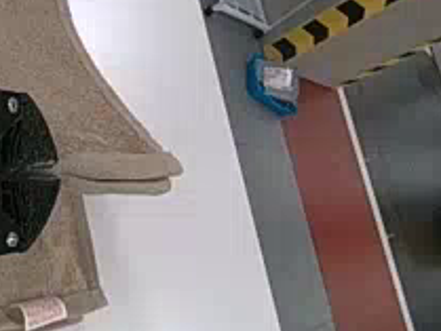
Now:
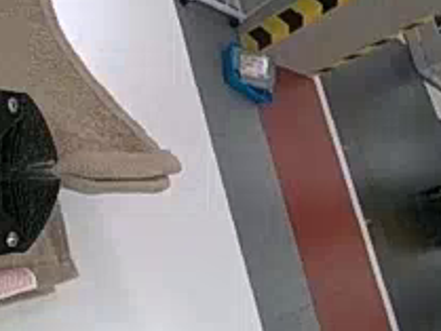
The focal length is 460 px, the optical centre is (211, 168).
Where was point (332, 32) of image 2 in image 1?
[357, 44]
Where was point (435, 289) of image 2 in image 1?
out of view
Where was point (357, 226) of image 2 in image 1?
[379, 240]
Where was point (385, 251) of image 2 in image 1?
[406, 267]
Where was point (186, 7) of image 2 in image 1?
[211, 18]
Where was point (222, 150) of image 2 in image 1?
[244, 162]
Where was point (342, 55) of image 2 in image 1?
[367, 67]
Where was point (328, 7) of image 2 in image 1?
[354, 19]
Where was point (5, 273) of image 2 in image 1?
[36, 303]
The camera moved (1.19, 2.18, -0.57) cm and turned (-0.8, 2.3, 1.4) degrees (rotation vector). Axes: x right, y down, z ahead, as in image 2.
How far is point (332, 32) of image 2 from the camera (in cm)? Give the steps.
In image 1: (357, 44)
Lens distortion: small
Without the rotation = (357, 44) rotated by (0.8, -2.3, -1.4) degrees = (334, 35)
Shift in y = 35 - 32 = 3 px, too small to triangulate
Depth ~ 246.5 cm
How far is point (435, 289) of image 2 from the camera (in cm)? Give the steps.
In image 1: out of view, so can't triangulate
Depth ~ 373.7 cm
